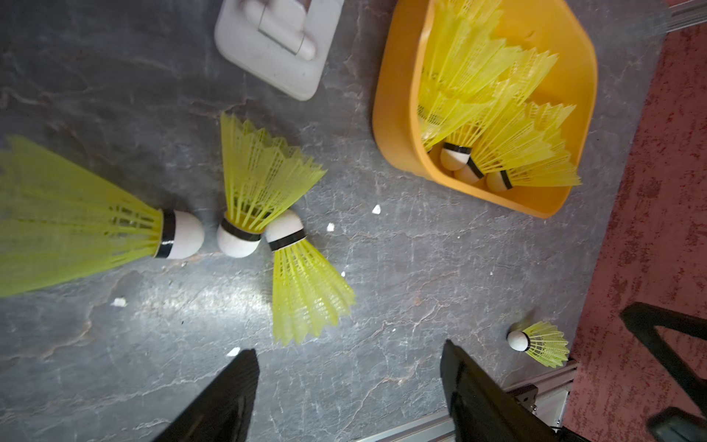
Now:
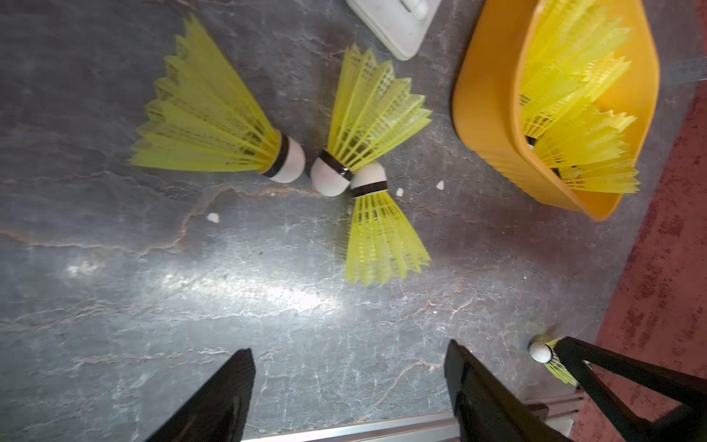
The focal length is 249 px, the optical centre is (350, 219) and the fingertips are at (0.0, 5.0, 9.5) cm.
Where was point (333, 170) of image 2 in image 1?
[233, 236]
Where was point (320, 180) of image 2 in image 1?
[225, 246]
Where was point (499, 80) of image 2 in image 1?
[400, 111]
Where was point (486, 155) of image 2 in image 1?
[417, 174]
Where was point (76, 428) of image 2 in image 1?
out of view
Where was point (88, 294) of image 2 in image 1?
out of view
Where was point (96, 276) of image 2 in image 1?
[0, 387]
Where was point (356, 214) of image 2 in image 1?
[277, 266]
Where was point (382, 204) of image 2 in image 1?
[302, 252]
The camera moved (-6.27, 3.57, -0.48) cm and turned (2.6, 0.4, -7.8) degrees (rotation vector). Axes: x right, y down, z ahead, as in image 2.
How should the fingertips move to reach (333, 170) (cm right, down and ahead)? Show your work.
Match in image 1: (233, 236)
Lens distortion: small
Corrected for the turn = (233, 236) rotated by (-2.6, -0.4, 7.8) degrees = (229, 231)
Shift in x = 229 − 333 = -104 px
Pixels from centre = 229 − 350 = -121 px
Depth = (focal length × move right − pixels from centre × move ahead) / shift = (249 × (-6.27) − (-121) × (-0.48)) / (-104) = (-1561.23 − 58.08) / (-104) = -1619.31 / (-104) = 15.6 cm
Right of the camera ≈ -1.0 cm
Down from the camera ≈ -2.9 cm
From the fingertips = (right, down, depth) − fingertips = (-1.0, -2.9, 15.6) − (0.0, 5.0, 9.5) = (-1.0, -7.9, 6.1) cm
If I closed now, would that point be between the fingertips? no
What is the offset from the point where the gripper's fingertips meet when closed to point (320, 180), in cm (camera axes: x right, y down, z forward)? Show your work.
Match in image 1: (225, 246)
Lens distortion: small
Corrected for the turn = (225, 246) rotated by (-2.6, -0.4, 7.8) degrees = (219, 240)
Shift in x = 219 − 320 = -101 px
Pixels from centre = 219 − 350 = -131 px
Depth = (focal length × move right − pixels from centre × move ahead) / shift = (249 × (-6.27) − (-131) × (-0.48)) / (-101) = (-1561.23 − 62.88) / (-101) = -1624.11 / (-101) = 16.1 cm
Right of the camera ≈ -1.9 cm
Down from the camera ≈ -2.3 cm
From the fingertips = (right, down, depth) − fingertips = (-1.9, -2.3, 16.1) − (0.0, 5.0, 9.5) = (-1.9, -7.3, 6.6) cm
If I closed now, would that point be between the fingertips? no
